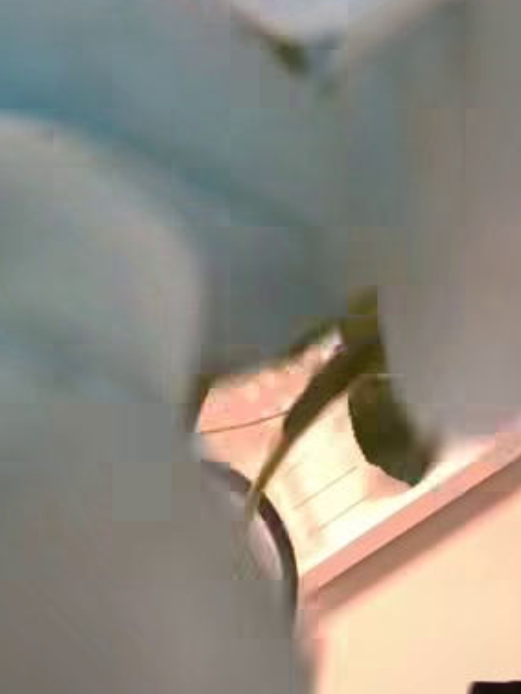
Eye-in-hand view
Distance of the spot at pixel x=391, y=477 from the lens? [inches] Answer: 26.2
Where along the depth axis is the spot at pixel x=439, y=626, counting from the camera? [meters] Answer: 0.526
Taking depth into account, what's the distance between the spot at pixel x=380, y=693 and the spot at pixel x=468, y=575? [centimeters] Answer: 10.7
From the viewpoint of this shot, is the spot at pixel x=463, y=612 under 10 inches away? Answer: no
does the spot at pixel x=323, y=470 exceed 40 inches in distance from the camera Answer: no
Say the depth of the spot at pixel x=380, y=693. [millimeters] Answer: 508
